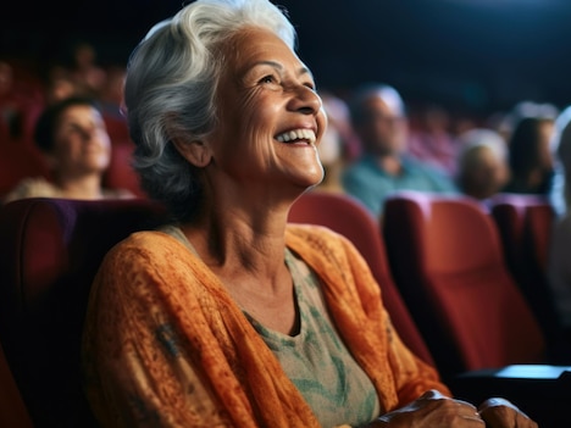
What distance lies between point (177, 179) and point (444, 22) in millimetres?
6067

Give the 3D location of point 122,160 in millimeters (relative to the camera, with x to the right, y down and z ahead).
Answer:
(-472, -156, 2220)

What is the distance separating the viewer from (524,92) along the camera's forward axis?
23.7 feet

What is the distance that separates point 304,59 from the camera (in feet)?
22.7

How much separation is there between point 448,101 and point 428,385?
669cm

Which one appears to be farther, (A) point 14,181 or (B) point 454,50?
(B) point 454,50

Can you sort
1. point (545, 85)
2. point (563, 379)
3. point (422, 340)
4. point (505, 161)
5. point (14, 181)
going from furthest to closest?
point (545, 85) > point (505, 161) > point (14, 181) > point (422, 340) > point (563, 379)

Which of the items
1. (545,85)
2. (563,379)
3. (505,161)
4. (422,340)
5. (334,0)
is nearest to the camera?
(563,379)

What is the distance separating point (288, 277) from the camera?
943 mm

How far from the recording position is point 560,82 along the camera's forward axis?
7.00 metres

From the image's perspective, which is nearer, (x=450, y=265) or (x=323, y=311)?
(x=323, y=311)

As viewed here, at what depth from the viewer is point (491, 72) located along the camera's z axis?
7395 millimetres

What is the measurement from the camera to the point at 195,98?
87 centimetres

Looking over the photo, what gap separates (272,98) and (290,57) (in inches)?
2.8

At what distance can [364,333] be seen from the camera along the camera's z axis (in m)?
0.93

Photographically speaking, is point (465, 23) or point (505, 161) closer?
point (505, 161)

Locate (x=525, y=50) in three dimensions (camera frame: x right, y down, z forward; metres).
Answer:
(2.25, -1.53, 7.04)

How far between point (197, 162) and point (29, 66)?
4616 millimetres

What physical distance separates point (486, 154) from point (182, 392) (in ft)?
6.67

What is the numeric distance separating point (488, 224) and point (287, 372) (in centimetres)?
72

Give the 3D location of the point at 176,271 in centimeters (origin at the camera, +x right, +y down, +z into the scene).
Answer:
(-11, 6, 76)

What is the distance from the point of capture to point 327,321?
0.93 metres

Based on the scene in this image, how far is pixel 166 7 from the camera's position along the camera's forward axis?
5701mm
